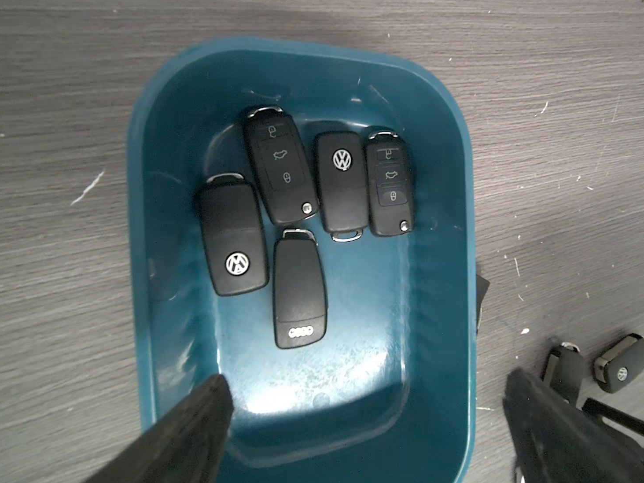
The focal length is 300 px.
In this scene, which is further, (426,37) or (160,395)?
(426,37)

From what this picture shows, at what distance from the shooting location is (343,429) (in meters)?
0.22

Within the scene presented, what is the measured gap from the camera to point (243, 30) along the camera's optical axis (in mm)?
191

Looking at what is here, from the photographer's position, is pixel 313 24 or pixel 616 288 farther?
pixel 616 288

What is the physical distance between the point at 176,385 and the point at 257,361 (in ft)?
0.19

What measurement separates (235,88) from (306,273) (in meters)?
0.10

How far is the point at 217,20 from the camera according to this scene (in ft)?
0.62

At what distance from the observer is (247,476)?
0.20 meters

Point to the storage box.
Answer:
(432,161)

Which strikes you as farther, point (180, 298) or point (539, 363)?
point (539, 363)

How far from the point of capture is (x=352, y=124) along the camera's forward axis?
0.20 meters

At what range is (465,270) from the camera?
0.16 m

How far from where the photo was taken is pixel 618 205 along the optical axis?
0.863 feet

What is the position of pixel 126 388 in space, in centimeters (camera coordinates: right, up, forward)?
(-11.4, -8.1, 19.9)

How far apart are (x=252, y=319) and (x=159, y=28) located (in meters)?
0.17

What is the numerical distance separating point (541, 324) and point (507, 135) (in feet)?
0.55

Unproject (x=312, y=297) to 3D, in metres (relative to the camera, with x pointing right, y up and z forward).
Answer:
(-0.004, -0.032, 0.188)

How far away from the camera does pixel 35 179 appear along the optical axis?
0.598ft
